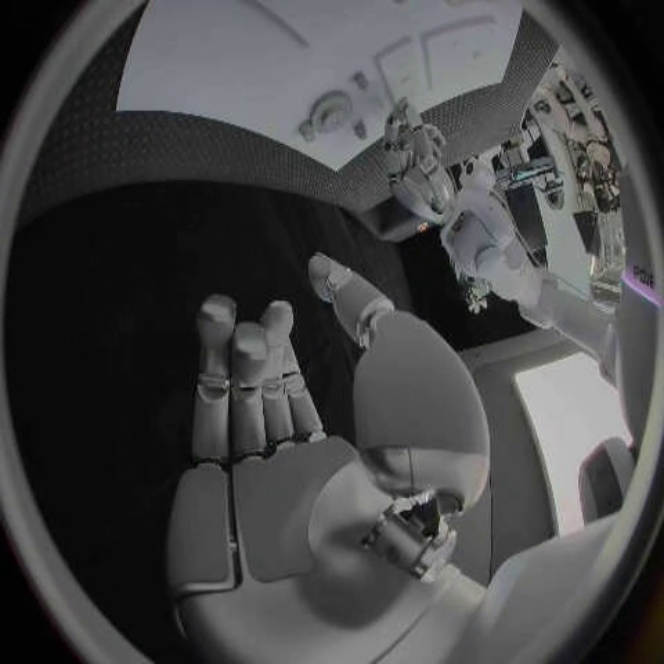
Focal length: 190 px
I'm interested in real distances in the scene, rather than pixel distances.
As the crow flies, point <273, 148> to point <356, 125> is 0.141 m.
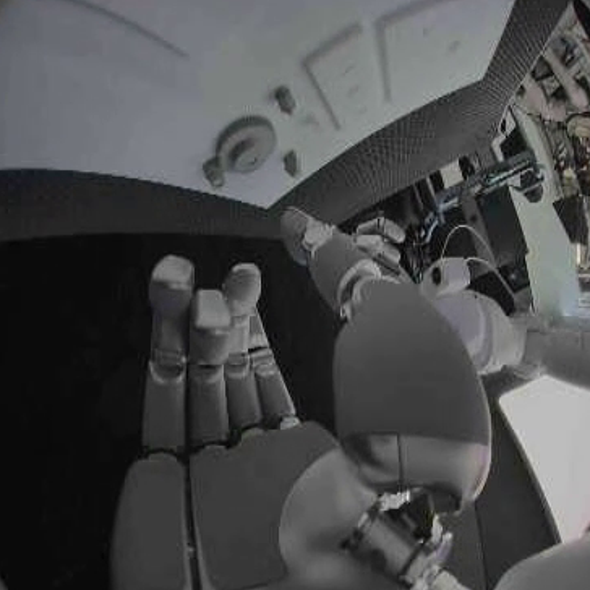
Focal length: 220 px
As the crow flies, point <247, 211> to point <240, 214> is 0.012 m.
